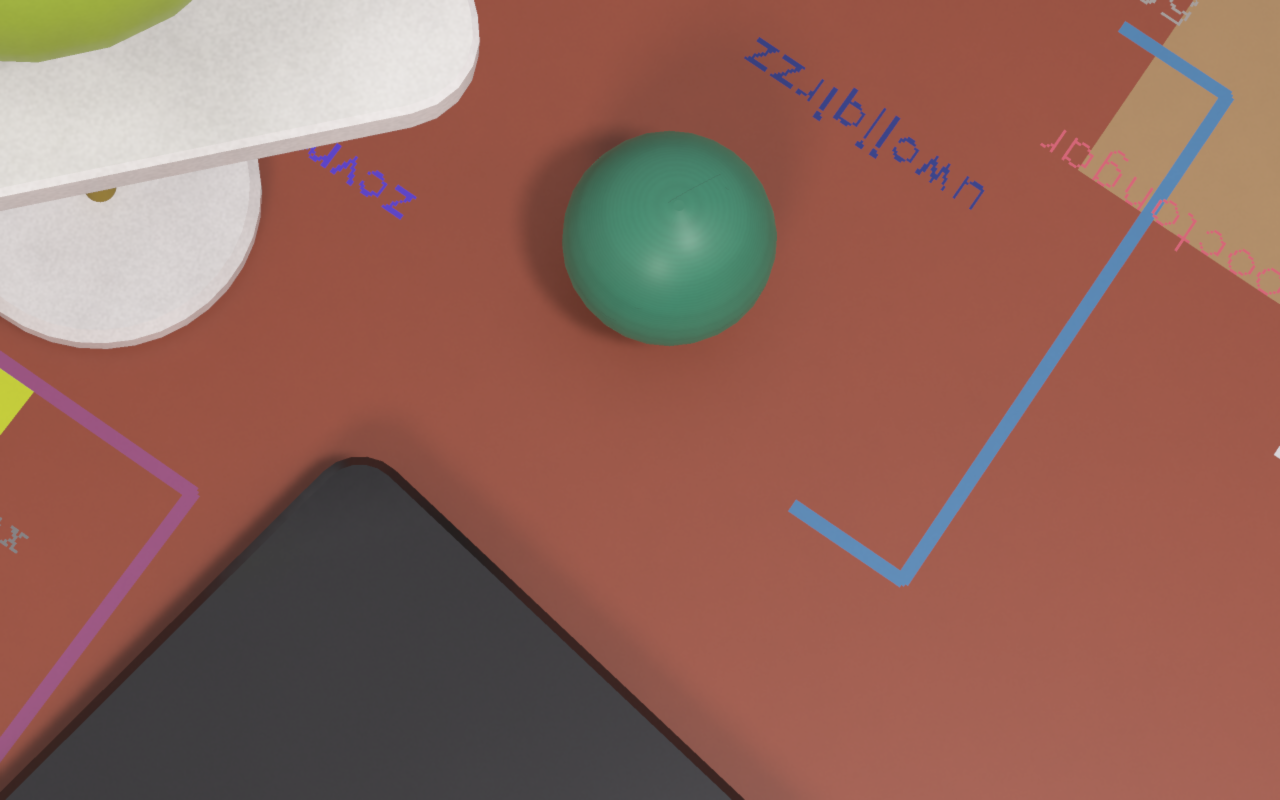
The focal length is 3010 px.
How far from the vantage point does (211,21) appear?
43.9 centimetres

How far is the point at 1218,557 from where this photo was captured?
57.2 centimetres

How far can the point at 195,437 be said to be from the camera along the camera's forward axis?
56.3 centimetres

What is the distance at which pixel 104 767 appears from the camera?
53.5cm

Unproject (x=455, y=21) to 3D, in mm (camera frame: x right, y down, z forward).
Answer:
(-27, -56, 442)

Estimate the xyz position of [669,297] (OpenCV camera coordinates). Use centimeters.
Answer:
(0.5, -1.8, 54.2)

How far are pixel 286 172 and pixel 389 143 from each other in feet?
0.07

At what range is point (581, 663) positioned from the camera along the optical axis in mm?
546

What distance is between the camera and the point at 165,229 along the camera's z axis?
1.851 feet

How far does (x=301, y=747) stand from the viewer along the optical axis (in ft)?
1.76

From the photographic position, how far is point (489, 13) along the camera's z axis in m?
0.59

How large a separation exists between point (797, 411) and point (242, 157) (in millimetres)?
164

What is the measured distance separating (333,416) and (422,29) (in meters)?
0.14

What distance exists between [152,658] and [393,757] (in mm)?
47

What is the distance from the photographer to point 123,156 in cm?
43.3

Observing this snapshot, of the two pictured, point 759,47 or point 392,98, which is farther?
point 759,47

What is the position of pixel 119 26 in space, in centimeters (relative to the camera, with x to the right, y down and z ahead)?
(-6.9, -5.0, 40.2)

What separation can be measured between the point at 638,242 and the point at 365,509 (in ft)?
0.23

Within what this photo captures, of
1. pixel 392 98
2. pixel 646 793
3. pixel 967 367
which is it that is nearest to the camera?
pixel 392 98

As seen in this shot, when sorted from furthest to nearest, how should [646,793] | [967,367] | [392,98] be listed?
[967,367]
[646,793]
[392,98]

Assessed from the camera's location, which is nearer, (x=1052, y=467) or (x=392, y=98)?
(x=392, y=98)

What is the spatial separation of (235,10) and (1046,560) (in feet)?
0.68

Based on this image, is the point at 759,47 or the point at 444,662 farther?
the point at 759,47
